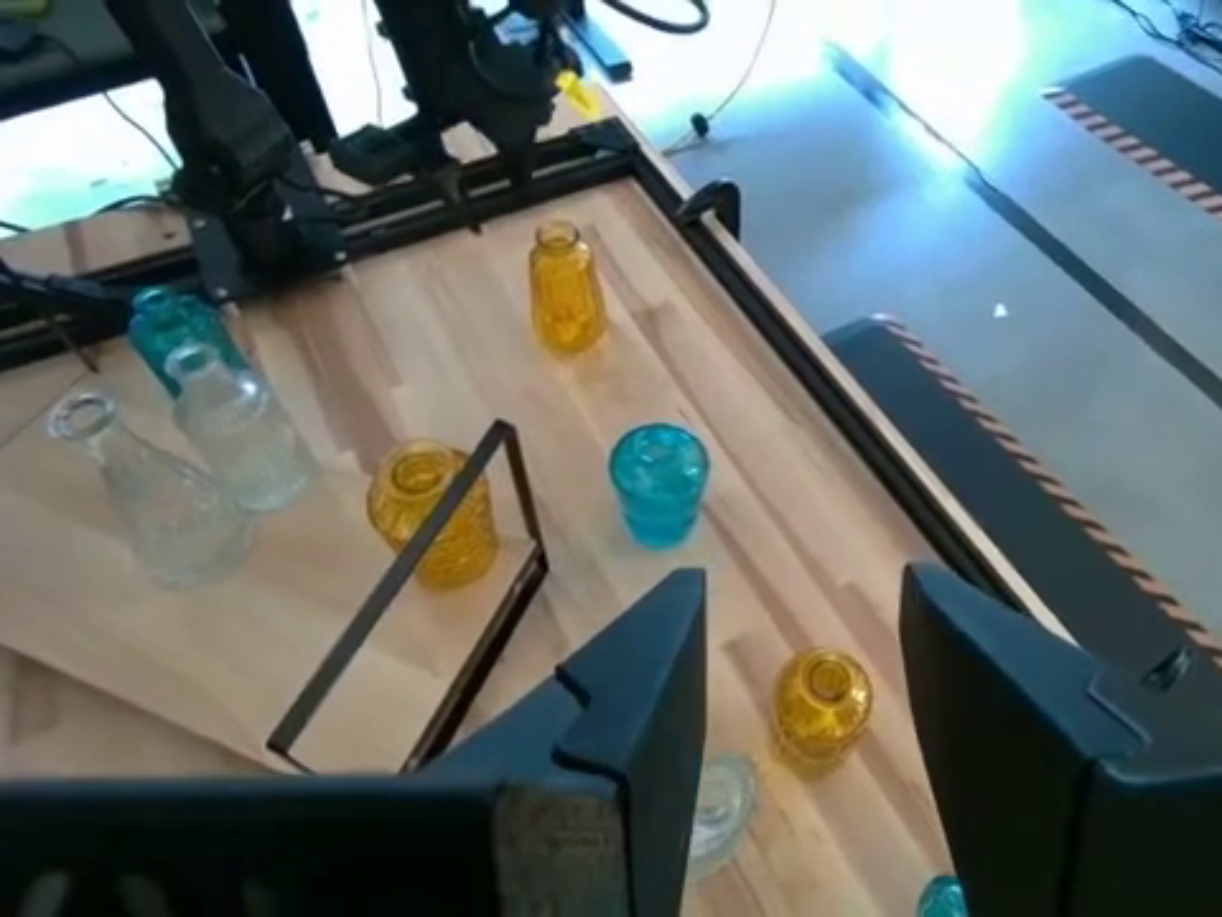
Is the amber vase at (568, 304) small enough across to fit a 9 centimetres opening? (yes/no)
=> Yes.
I need the length of the amber vase at (568, 304). Measure in centimetres. No need to be exact.
=> Looks like 12 centimetres.
For the log: distance between the teal-blue vase at (179, 319) and the amber vase at (568, 304)? Measure in centimetres. No need to be exact.
=> Around 29 centimetres, point to point.
Distance of the amber vase at (568, 304) from the lens? Measure in centimetres. No need to be exact.
=> The camera is 71 centimetres from the amber vase at (568, 304).
